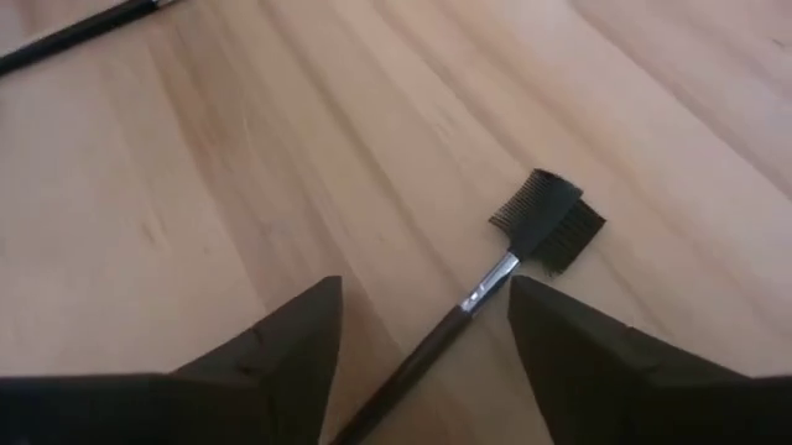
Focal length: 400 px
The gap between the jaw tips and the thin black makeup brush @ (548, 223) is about 4cm.
